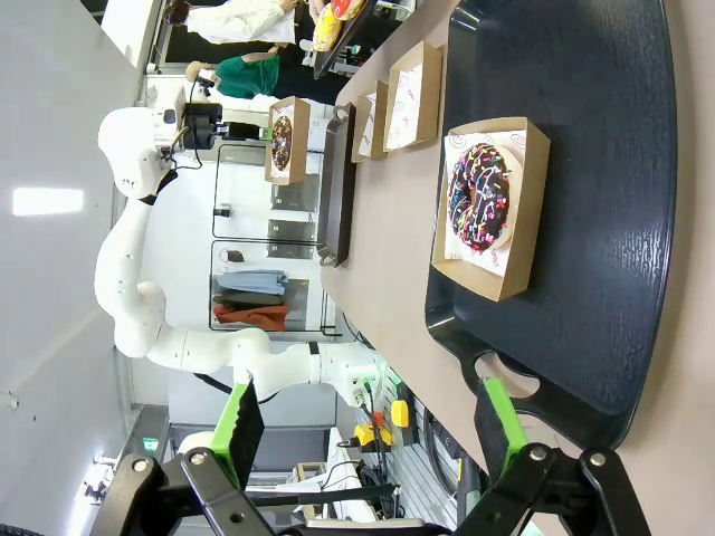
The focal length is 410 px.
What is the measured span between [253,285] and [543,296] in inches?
160.95

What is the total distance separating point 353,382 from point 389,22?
2448 mm

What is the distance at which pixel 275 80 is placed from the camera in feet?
8.617

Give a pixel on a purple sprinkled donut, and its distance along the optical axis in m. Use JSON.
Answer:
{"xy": [480, 193], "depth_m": 0.319}

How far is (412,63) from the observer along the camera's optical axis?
50.2 cm

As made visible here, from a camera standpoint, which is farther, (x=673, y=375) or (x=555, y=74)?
(x=555, y=74)

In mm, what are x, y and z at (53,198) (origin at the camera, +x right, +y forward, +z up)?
(-2161, 2206, 551)

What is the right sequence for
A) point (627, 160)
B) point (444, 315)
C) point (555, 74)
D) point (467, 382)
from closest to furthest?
point (627, 160), point (555, 74), point (467, 382), point (444, 315)

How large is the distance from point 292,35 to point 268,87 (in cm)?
57.6

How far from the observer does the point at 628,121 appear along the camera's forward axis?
0.687 ft

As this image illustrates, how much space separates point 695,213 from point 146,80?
15.960 ft

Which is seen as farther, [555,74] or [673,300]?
[555,74]

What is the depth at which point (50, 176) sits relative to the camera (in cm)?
213.8

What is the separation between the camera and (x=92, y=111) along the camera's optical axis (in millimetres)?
2602

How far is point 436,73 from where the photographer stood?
1.556 ft

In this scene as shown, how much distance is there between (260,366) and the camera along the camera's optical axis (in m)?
0.996

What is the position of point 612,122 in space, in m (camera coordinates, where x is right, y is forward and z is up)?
(0.168, 0.222, 0.104)

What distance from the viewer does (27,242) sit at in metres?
1.920
